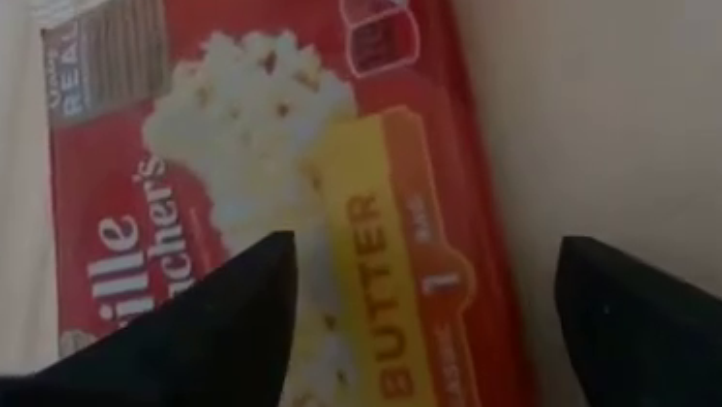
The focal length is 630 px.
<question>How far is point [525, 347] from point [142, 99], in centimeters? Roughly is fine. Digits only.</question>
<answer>9</answer>
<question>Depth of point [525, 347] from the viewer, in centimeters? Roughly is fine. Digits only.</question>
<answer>10</answer>
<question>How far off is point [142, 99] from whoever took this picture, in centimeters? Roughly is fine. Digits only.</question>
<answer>14</answer>
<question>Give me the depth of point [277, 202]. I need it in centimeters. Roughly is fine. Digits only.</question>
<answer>12</answer>
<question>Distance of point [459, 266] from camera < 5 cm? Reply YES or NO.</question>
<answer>NO</answer>
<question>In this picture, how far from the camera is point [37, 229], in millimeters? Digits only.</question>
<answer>163</answer>
